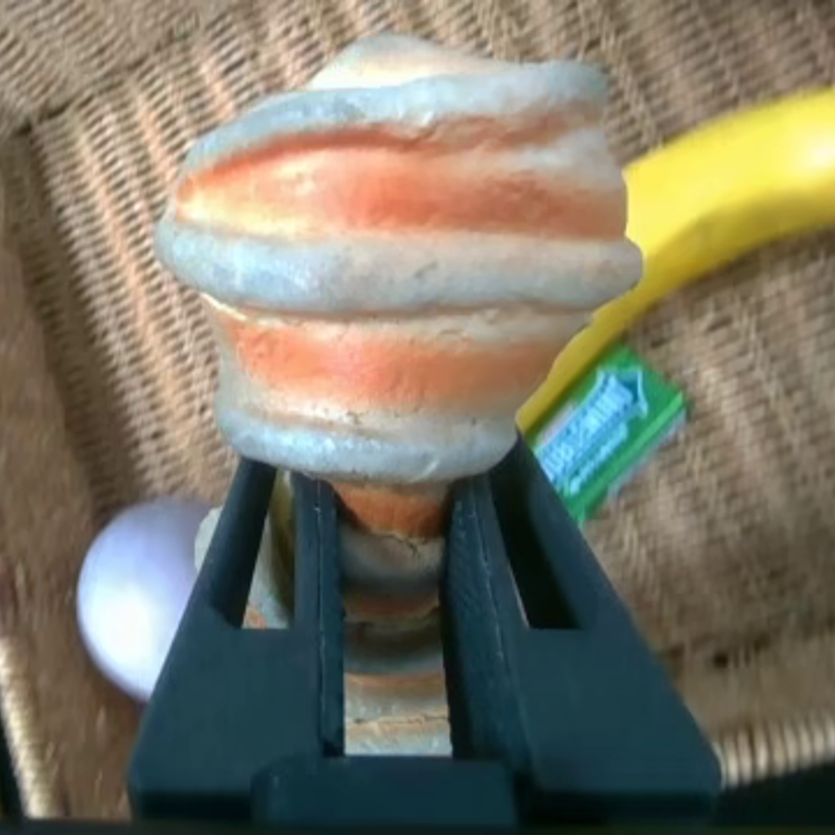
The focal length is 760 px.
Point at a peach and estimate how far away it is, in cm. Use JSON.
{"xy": [140, 608], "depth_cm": 22.1}
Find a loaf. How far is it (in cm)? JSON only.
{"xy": [395, 267], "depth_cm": 8.1}
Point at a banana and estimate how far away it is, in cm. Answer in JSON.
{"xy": [812, 175], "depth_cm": 19.5}
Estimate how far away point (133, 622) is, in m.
0.221
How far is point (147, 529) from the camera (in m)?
0.231
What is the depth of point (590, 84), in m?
0.084
